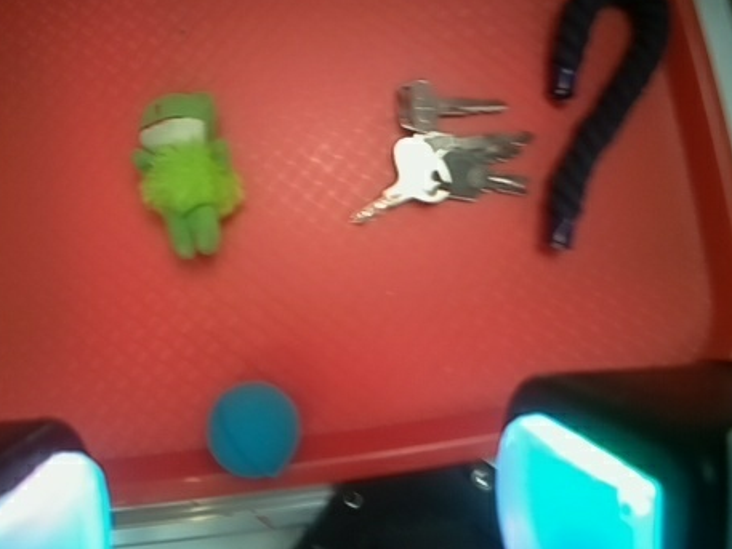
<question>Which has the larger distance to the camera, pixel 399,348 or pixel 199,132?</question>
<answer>Pixel 399,348</answer>
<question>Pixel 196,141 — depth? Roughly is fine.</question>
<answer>9 inches</answer>
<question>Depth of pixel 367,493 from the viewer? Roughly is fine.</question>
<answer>10 inches</answer>
